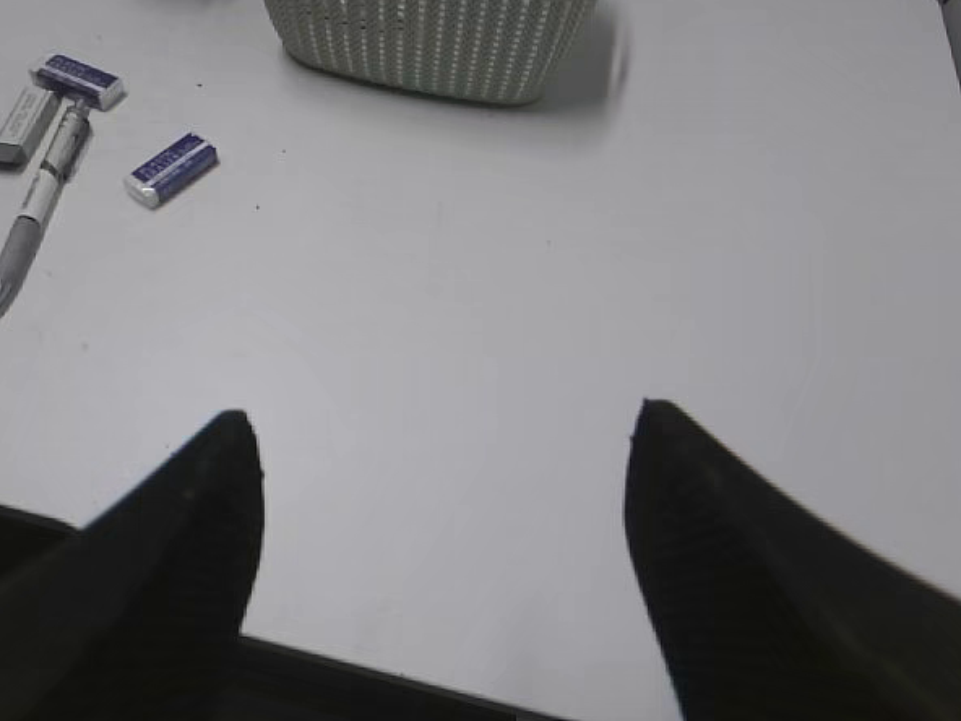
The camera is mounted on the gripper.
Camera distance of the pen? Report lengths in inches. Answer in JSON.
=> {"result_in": 16.0}
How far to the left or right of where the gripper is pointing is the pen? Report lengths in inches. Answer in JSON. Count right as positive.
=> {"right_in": -8.0}
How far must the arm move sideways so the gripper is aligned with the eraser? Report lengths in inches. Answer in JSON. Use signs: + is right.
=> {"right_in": -5.6}
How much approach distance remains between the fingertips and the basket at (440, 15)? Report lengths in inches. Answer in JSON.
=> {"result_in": 14.3}
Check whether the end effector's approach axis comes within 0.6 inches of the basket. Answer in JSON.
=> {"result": false}
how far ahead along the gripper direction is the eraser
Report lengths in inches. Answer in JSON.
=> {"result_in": 12.7}
